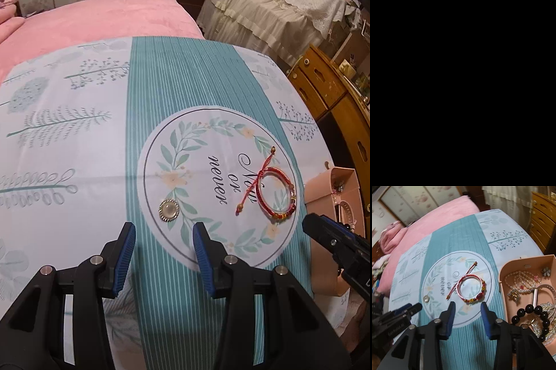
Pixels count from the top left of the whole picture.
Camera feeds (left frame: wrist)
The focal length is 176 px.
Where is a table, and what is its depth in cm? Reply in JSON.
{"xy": [55, 148], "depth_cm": 16.9}
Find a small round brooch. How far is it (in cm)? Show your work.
Pixel: (168, 210)
Opposite edges: (169, 198), (169, 221)
Size in pixels = 221 − 198 = 23 px
Actual size ≈ 2.2 cm
Distance = focal length × actual size ÷ size in pixels = 176 × 2.2 ÷ 23 = 16.8 cm
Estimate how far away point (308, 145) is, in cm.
22.0
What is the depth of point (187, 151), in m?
0.18
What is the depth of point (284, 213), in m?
0.16
